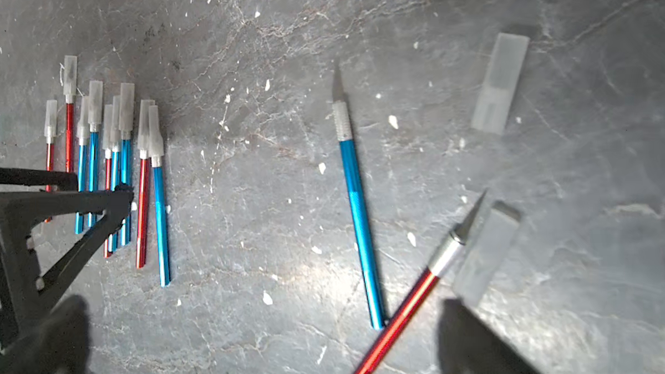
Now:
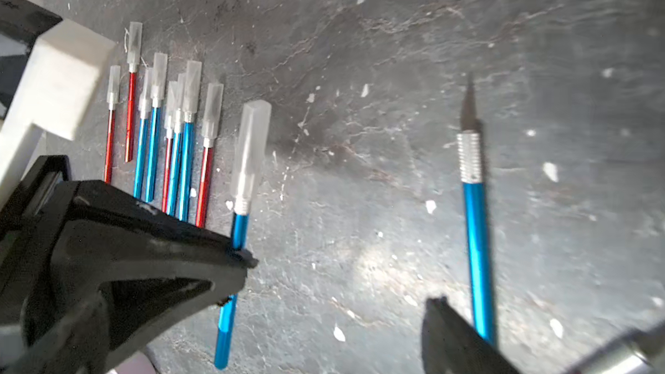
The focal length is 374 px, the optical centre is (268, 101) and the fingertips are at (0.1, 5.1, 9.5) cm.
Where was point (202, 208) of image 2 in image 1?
[142, 219]
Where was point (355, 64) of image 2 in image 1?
[258, 65]
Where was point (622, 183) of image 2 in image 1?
[434, 120]
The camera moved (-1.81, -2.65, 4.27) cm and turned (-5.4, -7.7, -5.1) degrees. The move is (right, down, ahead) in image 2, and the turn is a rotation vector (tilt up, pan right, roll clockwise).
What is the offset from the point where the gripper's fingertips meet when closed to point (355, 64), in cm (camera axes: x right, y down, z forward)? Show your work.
In image 1: (258, 65)
Lens distortion: small
Corrected for the turn = (258, 65) rotated by (5.4, 7.7, 5.1) degrees = (314, 30)
Parallax in x = 314 - 355 = -41 px
Pixels from centre = 314 - 268 = 46 px
Depth = (focal length * move right - pixels from centre * move ahead) / parallax = (374 * (-1.81) - 46 * 4.27) / (-41) = (-676.94 - 196.42) / (-41) = -873.36 / (-41) = 21.3 cm
Right of the camera = (x - centre x) * depth / focal length = (355 - 268) * 21.3 / 374 = 5.0 cm
Down from the camera = (y - centre y) * depth / focal length = (64 - 101) * 21.3 / 374 = -2.1 cm
Offset = (right, down, depth) - fingertips = (5.0, -2.1, 21.3) - (0.1, 5.1, 9.5) = (4.9, -7.2, 11.8) cm
Between the fingers? no
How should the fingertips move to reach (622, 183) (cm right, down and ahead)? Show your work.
In image 1: (434, 120)
Lens distortion: small
Corrected for the turn = (434, 120) rotated by (5.4, 7.7, 5.1) degrees = (497, 103)
Parallax in x = 497 - 622 = -125 px
Pixels from centre = 497 - 268 = 229 px
Depth = (focal length * move right - pixels from centre * move ahead) / parallax = (374 * (-1.81) - 229 * 4.27) / (-125) = (-676.94 - 977.83) / (-125) = -1654.77 / (-125) = 13.2 cm
Right of the camera ≈ 12.6 cm
Down from the camera ≈ 2.7 cm
Offset = (right, down, depth) - fingertips = (12.6, 2.7, 13.2) - (0.1, 5.1, 9.5) = (12.5, -2.4, 3.7) cm
Between the fingers? no
